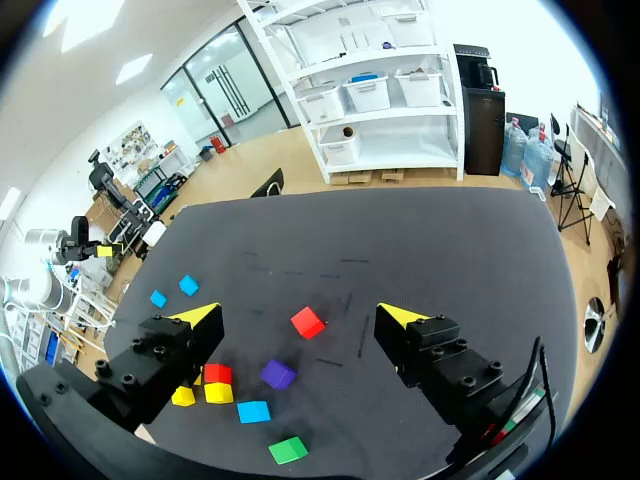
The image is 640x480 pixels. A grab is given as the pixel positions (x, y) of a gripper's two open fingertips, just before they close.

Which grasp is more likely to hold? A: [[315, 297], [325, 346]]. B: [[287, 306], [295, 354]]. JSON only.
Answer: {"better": "A", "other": "slips"}

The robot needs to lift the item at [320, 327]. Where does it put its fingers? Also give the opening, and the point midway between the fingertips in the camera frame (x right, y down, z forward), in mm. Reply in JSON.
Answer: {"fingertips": [[295, 336], [325, 313]], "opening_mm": 53, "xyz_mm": [5, 127, 272]}

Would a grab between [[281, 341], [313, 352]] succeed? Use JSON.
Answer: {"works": false, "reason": "misses"}

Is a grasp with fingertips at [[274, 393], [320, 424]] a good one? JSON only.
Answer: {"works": false, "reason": "slips"}

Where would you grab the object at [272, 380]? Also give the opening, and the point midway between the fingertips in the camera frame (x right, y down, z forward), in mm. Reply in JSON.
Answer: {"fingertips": [[273, 390], [290, 360]], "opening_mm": 50, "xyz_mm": [-33, 189, 232]}

